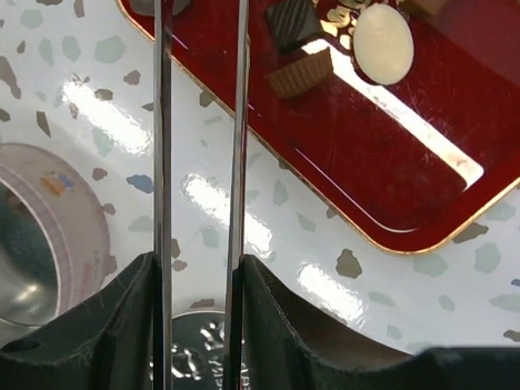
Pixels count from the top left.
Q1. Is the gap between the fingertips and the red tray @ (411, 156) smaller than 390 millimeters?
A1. Yes

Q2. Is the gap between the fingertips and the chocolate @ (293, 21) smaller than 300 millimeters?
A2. Yes

